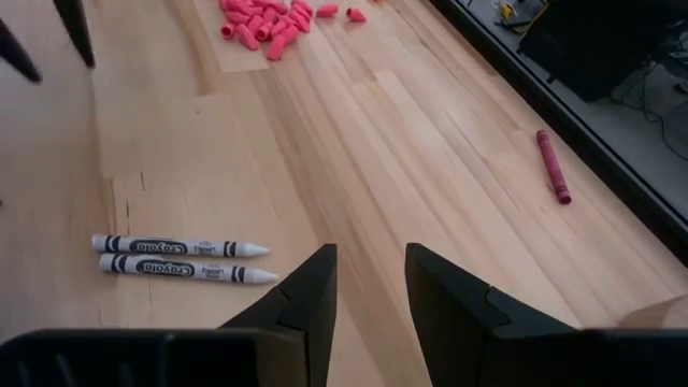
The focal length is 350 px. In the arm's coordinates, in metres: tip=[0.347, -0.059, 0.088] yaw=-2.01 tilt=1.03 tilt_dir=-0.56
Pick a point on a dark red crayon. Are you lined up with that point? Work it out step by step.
Dark red crayon: at (543, 140)
Spot straight below the gripper: (325, 341)
Offset right in the picture ≈ 0.199 m
Offset up in the picture ≈ 0.190 m
Picture right, in the arm's axes = (cos(yaw), sin(yaw)) = (cos(-2.01), sin(-2.01)) = (-0.425, -0.905)
Picture up, in the arm's axes = (-sin(yaw), cos(yaw)) = (0.905, -0.425)
Move = offset right × picture right + offset up × picture up = 0.199 × (-0.425, -0.905) + 0.190 × (0.905, -0.425) = (0.087, -0.261) m
Goal = tip + move = (0.347, -0.059) + (0.087, -0.261) = (0.434, -0.320) m
Distance to move = √(0.087² + (-0.261)²) = 0.275 m
Lined up (within 0.02 m)? 0.275 ≥ 0.02, so no
